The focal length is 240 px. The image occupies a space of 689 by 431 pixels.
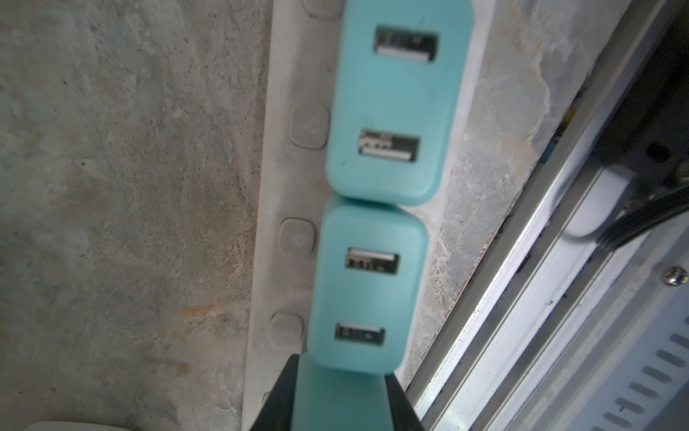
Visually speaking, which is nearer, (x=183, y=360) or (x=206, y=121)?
(x=206, y=121)

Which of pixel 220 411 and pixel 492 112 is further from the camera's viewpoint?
pixel 220 411

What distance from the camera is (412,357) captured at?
14.9 centimetres

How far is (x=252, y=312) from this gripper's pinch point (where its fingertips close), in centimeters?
4.3

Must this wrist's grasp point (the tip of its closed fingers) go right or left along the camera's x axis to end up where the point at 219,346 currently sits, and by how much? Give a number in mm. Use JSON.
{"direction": "left", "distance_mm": 71}

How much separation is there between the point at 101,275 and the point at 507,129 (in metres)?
0.238

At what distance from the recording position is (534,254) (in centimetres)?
13.1

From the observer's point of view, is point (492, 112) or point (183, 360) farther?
point (183, 360)

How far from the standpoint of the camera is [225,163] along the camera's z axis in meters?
0.128

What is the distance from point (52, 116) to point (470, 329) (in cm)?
25.4

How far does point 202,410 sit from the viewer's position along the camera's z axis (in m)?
0.163

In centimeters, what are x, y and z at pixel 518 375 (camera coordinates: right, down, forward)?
(11.3, 8.3, 14.6)

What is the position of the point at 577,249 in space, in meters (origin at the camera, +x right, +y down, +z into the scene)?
(0.131, 0.010, 0.128)

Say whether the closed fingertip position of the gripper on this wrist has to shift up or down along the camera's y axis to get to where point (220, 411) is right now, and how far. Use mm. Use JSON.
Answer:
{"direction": "down", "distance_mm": 64}

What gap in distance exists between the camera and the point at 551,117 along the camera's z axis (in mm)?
117

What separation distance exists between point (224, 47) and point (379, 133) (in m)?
0.110

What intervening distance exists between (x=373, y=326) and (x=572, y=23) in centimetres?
15.4

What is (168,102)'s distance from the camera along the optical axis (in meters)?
0.122

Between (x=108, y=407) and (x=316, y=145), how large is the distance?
0.719 feet

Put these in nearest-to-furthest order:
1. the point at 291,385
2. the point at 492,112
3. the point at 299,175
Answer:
the point at 291,385 → the point at 299,175 → the point at 492,112

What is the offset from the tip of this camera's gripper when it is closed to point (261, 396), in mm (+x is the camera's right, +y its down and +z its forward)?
(-35, 27, 27)

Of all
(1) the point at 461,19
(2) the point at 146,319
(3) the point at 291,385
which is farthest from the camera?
(2) the point at 146,319

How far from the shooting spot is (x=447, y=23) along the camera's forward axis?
0.046 m

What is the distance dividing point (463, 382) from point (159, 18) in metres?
0.247

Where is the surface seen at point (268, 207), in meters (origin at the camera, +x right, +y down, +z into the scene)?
(-0.027, -0.008, 0.101)

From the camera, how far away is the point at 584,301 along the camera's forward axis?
0.133 meters

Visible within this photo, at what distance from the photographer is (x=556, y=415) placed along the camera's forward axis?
146 millimetres
